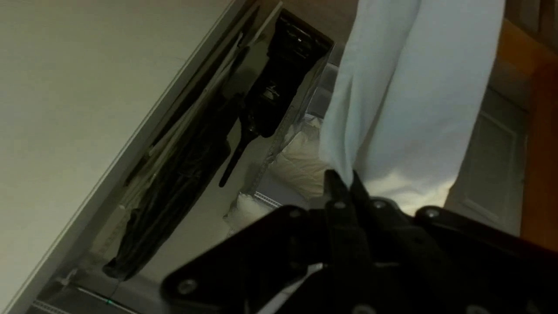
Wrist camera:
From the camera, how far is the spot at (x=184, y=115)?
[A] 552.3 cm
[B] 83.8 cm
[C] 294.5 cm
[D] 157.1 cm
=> D
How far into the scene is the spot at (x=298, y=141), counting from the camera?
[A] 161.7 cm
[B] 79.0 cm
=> A
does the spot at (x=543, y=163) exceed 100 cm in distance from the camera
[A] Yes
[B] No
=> B
